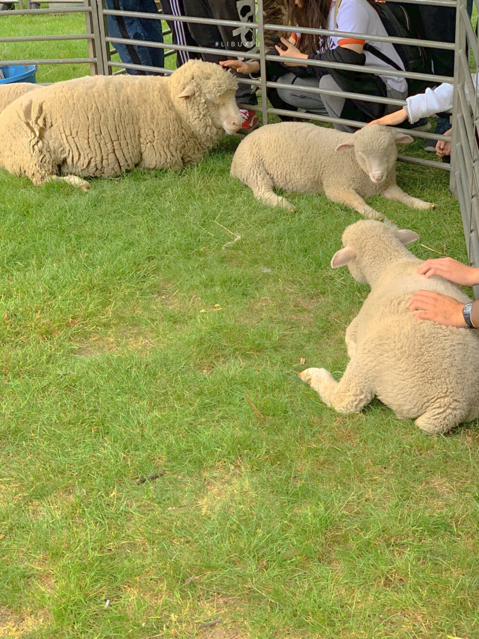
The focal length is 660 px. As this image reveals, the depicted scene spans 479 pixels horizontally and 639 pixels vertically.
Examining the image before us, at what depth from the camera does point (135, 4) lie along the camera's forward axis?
6016 millimetres

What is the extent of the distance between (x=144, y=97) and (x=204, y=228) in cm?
133

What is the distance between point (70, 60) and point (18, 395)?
14.2ft

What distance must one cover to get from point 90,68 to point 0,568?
543 centimetres

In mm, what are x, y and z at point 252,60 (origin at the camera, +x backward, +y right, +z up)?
(-5562, 106, 2171)

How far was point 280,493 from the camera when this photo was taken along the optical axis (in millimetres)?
2268

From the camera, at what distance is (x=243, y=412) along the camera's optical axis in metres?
2.65

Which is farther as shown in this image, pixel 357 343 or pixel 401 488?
pixel 357 343

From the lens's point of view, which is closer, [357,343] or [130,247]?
[357,343]

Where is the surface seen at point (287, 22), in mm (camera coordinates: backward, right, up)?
(-5145, 373, 2301)

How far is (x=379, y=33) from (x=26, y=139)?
2625 millimetres

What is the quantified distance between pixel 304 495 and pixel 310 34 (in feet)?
12.7

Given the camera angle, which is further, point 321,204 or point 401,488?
point 321,204

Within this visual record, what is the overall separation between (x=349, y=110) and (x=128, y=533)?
3.85 meters

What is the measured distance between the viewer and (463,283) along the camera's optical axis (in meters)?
2.57

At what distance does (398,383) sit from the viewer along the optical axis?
2385mm

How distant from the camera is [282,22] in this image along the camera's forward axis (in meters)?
5.45

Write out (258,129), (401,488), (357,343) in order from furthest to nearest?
(258,129), (357,343), (401,488)

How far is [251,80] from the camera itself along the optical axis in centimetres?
517

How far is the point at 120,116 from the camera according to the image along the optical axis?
4.71 metres

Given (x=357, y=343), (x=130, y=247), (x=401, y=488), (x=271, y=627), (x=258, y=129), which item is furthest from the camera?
(x=258, y=129)

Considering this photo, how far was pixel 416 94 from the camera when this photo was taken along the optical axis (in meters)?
5.01

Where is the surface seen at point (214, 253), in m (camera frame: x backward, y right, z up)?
(-3.89, -0.15, 0.38)
